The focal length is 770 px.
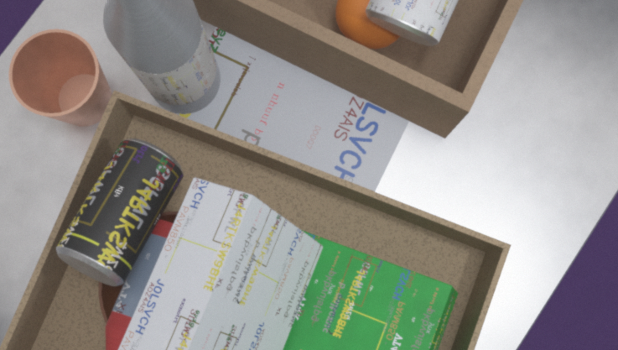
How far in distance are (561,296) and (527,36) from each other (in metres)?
0.854

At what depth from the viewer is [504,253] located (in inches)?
27.95

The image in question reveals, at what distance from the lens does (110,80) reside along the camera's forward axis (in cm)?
81.0

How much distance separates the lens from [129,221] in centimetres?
66.8

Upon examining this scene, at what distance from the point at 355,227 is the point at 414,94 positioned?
15.6 centimetres

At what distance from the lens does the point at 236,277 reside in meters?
0.603

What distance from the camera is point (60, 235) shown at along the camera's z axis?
722mm

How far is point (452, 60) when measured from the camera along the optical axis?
81.2 cm

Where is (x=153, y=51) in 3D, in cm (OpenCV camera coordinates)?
(-12.4, -9.8, 61.1)

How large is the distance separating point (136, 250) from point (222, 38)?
26.1 cm

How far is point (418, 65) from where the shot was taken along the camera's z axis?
0.811 meters

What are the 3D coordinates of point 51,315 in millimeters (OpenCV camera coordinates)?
(-258, 141, 770)

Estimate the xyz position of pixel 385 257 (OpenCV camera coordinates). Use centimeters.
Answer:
(7.7, 8.3, 78.1)

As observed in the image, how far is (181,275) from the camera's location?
595 mm

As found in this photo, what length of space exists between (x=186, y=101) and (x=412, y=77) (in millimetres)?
225

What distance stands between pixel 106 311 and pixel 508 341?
395 millimetres

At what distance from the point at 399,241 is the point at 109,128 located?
0.309 metres

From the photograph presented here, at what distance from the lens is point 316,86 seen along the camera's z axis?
31.87 inches
